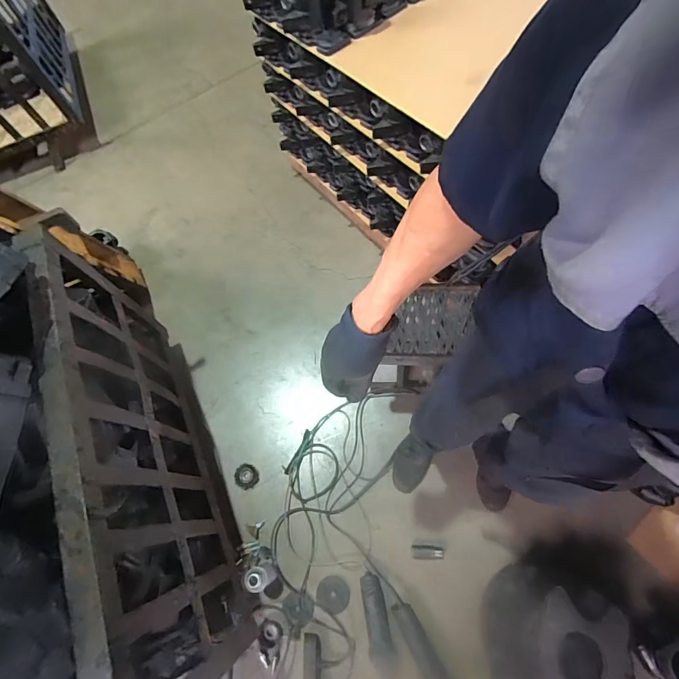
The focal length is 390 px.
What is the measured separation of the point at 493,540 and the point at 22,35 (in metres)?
2.743

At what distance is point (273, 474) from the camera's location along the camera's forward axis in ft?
4.111

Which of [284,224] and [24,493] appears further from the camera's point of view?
[284,224]

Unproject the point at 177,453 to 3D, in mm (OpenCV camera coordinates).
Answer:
(-441, 310, 1063)

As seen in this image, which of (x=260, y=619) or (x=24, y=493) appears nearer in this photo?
(x=24, y=493)

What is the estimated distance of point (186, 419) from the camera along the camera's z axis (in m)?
1.209

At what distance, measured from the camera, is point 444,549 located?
113.5 centimetres

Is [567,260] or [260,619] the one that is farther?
[260,619]

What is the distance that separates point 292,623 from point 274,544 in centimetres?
20.5

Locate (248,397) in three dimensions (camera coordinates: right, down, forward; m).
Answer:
(-0.320, 0.205, 1.367)

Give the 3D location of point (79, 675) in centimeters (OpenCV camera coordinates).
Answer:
(-36.0, 46.5, 53.8)

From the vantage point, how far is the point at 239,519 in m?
1.202

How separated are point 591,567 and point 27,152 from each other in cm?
272.3

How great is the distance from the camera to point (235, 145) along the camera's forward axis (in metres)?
1.880

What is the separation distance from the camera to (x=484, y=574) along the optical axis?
1.099 metres

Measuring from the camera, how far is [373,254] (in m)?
1.548

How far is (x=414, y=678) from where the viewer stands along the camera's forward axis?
40.31 inches

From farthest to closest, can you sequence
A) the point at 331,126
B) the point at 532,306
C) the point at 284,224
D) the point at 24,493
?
the point at 284,224 → the point at 331,126 → the point at 24,493 → the point at 532,306

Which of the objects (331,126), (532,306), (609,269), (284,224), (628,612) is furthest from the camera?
(284,224)

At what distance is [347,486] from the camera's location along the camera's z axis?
4.006 ft

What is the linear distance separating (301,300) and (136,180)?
1134mm

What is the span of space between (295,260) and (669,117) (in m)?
1.469

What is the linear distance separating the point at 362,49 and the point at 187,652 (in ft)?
5.415
